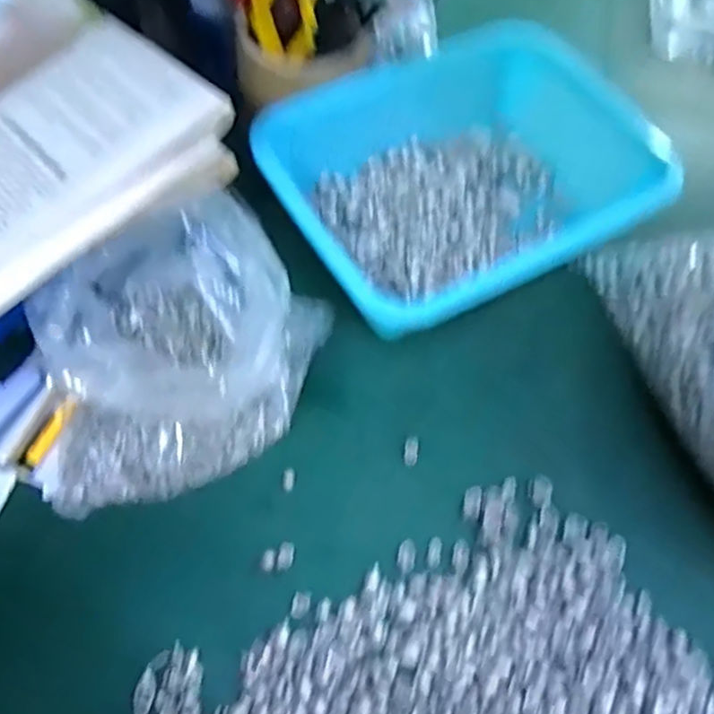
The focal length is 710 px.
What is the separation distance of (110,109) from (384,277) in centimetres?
21.7

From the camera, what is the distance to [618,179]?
570 mm

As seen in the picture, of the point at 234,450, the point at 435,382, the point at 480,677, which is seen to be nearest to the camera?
the point at 480,677

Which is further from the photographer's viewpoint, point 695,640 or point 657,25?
point 657,25

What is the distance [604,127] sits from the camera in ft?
1.894

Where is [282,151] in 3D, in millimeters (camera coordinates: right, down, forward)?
(-56, -154, 523)

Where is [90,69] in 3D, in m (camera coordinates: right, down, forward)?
(-0.161, -0.174, 0.417)

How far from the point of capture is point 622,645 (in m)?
0.409

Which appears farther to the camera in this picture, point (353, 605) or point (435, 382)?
point (435, 382)

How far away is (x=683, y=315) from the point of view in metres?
0.465

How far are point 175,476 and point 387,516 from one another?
131mm

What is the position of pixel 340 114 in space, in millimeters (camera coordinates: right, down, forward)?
(-13, -190, 550)

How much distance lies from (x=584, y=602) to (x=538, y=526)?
47 mm

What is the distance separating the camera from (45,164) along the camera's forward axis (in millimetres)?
397

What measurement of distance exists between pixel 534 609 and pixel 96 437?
0.903 feet

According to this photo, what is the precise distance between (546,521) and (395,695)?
0.445ft

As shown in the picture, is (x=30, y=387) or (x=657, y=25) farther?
(x=657, y=25)

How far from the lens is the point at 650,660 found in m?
0.407

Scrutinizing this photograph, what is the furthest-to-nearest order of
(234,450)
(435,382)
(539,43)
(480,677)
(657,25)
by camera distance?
(657,25), (539,43), (435,382), (234,450), (480,677)

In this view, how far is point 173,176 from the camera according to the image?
415mm

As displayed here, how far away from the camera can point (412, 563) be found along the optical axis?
0.422 meters

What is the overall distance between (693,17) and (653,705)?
623 mm

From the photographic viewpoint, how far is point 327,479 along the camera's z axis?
17.48 inches
